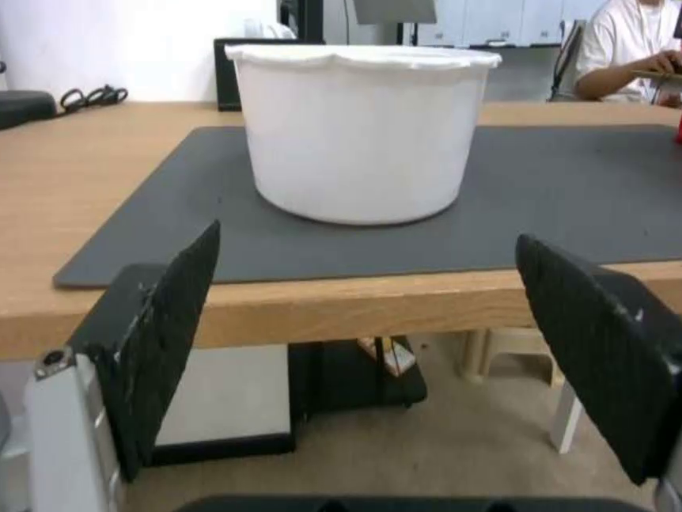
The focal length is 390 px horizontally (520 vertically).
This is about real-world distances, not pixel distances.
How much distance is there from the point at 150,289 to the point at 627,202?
433 millimetres

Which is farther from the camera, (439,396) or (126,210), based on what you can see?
(439,396)

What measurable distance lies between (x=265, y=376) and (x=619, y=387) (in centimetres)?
102.0

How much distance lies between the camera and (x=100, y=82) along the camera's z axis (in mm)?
784

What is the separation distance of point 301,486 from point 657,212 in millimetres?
944

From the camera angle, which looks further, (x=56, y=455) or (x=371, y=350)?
(x=371, y=350)

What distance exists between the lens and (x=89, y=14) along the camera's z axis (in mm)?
746

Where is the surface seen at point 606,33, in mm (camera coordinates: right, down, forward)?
(1309, -822, 1874)

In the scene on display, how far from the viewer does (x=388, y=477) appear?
42.52 inches

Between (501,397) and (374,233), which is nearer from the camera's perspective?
(374,233)

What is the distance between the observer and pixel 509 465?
111.9 cm

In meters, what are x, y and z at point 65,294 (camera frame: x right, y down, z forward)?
(-0.173, 0.018, 0.237)

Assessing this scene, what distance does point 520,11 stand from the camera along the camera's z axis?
2.82 meters

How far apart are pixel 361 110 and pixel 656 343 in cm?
20.6

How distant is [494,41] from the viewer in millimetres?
2855

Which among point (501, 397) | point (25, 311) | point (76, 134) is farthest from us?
point (501, 397)

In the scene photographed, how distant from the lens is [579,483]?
1084 millimetres

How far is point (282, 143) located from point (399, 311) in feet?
0.41

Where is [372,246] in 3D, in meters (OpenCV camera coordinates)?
(0.023, -0.005, 0.289)

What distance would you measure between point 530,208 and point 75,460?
1.218ft

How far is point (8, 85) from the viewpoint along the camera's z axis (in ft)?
2.49

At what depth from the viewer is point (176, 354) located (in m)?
0.10

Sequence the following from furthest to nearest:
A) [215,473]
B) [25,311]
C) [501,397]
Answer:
[501,397]
[215,473]
[25,311]
